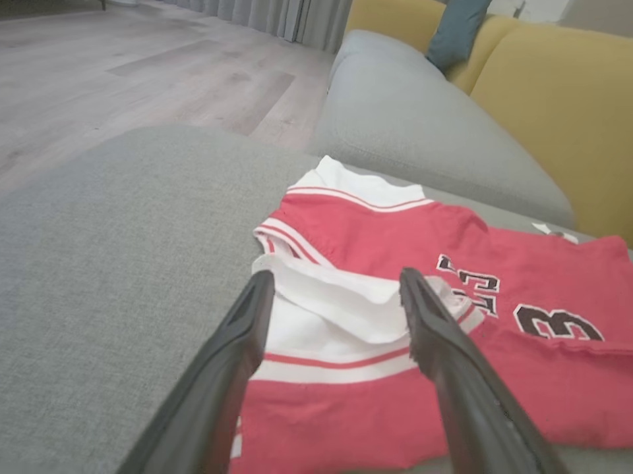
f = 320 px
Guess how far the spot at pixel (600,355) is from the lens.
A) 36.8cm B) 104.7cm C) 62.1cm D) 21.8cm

D) 21.8cm

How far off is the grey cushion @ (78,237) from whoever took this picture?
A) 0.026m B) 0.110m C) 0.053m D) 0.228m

D) 0.228m

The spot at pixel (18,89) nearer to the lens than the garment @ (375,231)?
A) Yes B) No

B) No

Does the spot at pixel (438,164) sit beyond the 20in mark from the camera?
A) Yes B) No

A) Yes

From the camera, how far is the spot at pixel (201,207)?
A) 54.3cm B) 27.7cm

B) 27.7cm

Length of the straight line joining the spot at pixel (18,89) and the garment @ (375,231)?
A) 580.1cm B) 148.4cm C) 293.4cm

B) 148.4cm

